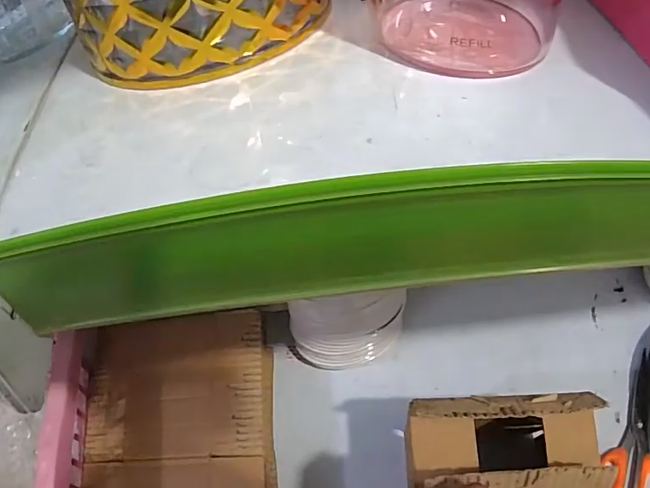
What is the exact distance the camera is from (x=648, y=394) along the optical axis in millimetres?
417

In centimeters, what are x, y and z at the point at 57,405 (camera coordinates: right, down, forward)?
(-19.9, 11.0, 33.6)

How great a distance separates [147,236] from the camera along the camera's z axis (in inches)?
5.18

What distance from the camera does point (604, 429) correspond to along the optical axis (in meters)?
0.414

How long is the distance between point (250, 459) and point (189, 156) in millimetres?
292

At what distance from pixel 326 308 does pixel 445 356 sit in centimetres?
12.6

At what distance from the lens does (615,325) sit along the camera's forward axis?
1.551ft

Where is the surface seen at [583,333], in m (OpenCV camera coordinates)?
(0.257, 0.083, 0.470)

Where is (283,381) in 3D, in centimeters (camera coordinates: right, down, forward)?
(-3.9, 12.8, 47.9)

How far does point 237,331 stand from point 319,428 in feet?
0.378

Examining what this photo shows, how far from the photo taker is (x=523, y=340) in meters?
0.474

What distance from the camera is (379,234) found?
132 mm

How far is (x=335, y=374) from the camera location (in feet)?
1.547

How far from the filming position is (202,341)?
0.429 metres

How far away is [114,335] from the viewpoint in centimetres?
44.1

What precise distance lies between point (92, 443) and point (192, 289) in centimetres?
33.0
